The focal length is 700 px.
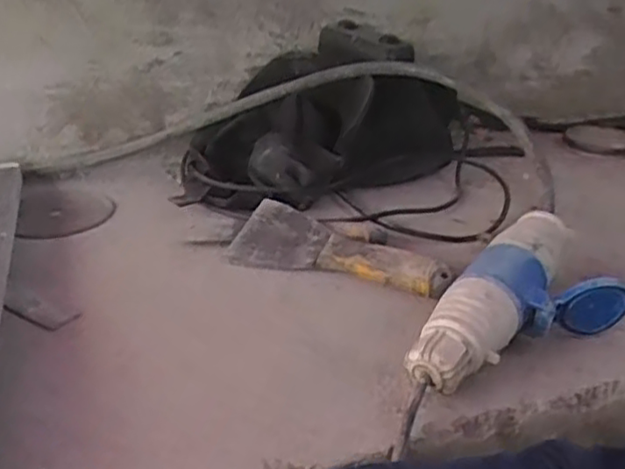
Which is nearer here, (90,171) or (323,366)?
(323,366)

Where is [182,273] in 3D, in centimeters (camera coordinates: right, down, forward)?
(-10.1, 3.1, 54.4)

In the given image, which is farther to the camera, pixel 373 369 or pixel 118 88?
pixel 118 88

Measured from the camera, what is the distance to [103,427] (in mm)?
391

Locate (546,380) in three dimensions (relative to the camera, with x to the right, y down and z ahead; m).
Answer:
(0.142, 0.088, 0.426)

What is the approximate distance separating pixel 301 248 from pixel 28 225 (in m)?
0.249

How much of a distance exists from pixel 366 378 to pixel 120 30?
459 mm

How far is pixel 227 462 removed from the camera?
14.40 inches

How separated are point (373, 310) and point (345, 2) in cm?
44.7

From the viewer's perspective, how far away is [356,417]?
397 millimetres

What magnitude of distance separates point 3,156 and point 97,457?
0.442 m

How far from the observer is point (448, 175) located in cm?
74.5

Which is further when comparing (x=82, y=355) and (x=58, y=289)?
(x=58, y=289)

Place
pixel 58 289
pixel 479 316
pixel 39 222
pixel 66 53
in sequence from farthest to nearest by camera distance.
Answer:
pixel 66 53 → pixel 39 222 → pixel 58 289 → pixel 479 316

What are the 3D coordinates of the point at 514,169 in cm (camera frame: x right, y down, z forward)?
(22.9, -7.4, 79.4)

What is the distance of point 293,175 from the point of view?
637 millimetres

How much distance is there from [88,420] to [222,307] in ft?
0.461

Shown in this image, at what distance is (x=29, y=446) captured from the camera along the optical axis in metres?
0.373

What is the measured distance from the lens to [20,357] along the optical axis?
43.7 cm

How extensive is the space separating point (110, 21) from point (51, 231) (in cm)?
22.9

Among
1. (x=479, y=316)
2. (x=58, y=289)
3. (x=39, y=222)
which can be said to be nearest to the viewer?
(x=479, y=316)

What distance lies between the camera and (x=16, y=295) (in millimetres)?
504

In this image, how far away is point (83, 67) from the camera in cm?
70.3
